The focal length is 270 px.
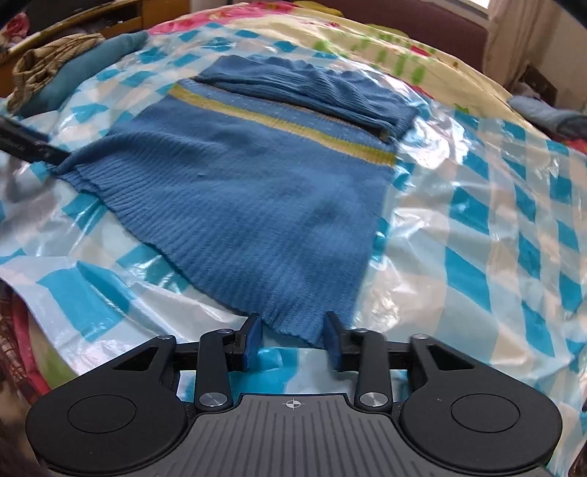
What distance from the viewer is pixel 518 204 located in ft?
0.932

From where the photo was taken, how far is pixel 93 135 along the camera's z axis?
25.6 centimetres

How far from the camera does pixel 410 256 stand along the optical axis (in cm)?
20.2

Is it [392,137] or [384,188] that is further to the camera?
[392,137]

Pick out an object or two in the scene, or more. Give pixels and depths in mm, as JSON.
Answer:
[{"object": "sweater", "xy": [250, 191], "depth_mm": 216}]

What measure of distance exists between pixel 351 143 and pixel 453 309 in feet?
0.673

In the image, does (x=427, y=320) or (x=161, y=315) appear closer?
(x=161, y=315)

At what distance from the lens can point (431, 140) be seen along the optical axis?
1.085 feet

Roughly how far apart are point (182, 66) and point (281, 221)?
0.419m

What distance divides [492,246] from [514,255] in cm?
4.3

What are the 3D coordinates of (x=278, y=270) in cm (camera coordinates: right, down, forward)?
(-1.0, 1.0, 16.9)

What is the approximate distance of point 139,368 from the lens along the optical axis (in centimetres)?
7.1

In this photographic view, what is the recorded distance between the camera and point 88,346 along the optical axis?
119 mm

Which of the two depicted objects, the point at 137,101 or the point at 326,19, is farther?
the point at 326,19

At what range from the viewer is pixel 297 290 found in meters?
0.162

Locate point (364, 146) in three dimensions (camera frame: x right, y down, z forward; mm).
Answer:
(78, -120, 284)

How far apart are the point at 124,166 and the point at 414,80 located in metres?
0.584

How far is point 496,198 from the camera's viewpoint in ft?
0.892
